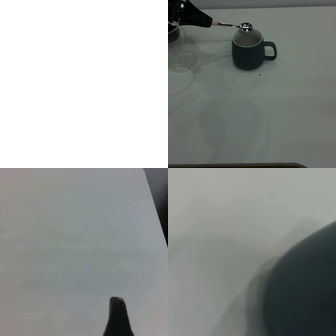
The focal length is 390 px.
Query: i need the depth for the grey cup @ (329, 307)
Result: roughly 20.2 cm
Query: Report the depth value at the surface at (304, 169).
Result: roughly 35.4 cm
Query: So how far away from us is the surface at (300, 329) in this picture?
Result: roughly 22.1 cm
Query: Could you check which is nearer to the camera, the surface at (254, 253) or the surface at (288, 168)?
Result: the surface at (254, 253)
